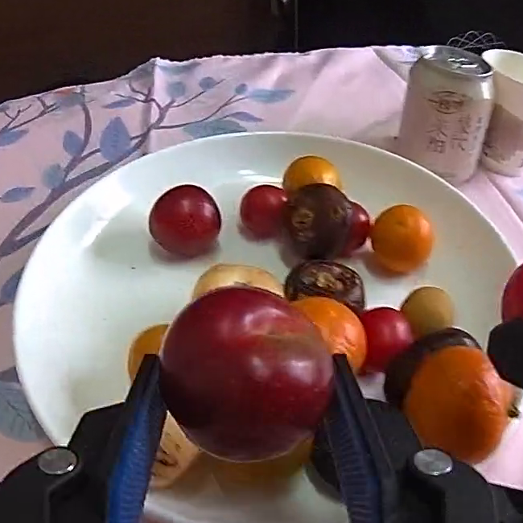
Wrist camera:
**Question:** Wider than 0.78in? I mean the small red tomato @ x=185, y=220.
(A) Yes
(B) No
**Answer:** A

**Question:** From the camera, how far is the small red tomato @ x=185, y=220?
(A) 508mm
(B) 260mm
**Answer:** B

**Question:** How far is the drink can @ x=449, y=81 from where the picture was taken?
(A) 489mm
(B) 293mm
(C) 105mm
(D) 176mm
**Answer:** B

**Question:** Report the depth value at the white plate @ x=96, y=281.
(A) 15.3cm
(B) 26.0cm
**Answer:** B

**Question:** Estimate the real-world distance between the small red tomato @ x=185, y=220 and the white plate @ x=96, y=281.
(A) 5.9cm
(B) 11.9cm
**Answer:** A

